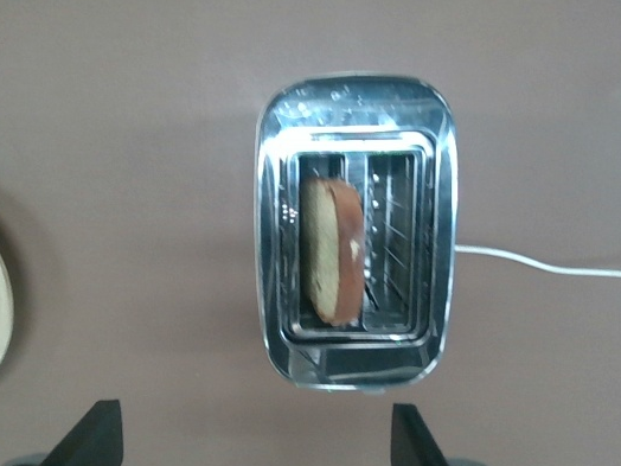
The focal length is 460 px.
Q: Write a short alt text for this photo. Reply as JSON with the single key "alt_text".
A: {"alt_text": "Overhead view of a shiny toaster with a slice of bread in its left slot, on a plain brownish-grey surface"}
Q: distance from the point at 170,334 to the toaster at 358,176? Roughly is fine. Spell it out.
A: thirteen inches
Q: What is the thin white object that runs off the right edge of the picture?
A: It is a power cord.
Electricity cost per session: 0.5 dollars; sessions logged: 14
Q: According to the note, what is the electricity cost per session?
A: The electricity cost per session is 0.5 dollars.
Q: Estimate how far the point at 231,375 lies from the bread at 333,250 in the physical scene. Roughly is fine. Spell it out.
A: twelve inches
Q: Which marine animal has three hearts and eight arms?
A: The octopus has three hearts and eight arms.
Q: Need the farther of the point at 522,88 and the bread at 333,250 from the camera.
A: the point at 522,88
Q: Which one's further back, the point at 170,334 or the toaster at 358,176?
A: the point at 170,334
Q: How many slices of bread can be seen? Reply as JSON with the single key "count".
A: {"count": 1}
